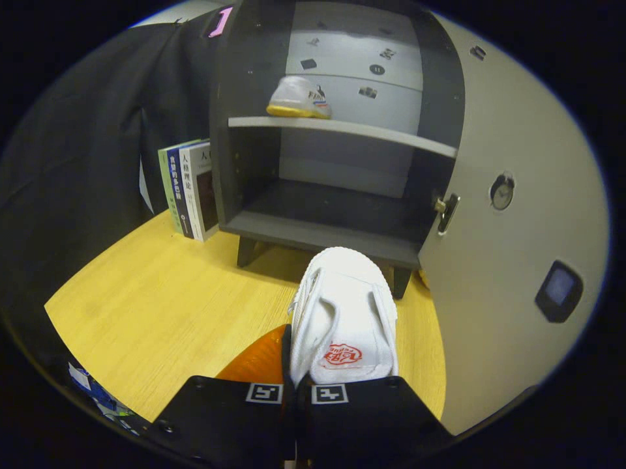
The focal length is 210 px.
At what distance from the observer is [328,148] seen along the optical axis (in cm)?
52.1

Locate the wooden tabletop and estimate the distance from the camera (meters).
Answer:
(165, 313), 0.298 meters

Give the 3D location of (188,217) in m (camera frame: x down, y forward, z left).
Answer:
(-0.051, 0.455, 0.301)

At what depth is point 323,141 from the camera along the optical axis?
0.511 meters

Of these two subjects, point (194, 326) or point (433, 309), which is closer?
point (194, 326)

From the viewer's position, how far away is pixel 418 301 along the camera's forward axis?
377 millimetres

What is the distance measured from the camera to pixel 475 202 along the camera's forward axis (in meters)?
0.172

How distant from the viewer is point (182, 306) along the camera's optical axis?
1.056ft

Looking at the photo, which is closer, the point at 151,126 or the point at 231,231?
the point at 231,231

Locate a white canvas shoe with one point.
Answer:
[344,318]

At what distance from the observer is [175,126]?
0.576m

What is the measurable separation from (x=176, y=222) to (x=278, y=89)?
454 mm

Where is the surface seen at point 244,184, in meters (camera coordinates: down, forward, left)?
(-0.109, 0.380, 0.127)

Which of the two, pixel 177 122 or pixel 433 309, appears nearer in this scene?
pixel 433 309

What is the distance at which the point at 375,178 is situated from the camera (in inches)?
21.38

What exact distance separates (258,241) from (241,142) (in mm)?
280

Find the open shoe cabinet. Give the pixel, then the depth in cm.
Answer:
[334,157], 53.2 cm

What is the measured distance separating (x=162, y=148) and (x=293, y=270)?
2.464ft

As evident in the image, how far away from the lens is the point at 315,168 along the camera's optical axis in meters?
0.558

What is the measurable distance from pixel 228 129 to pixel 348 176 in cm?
36.0
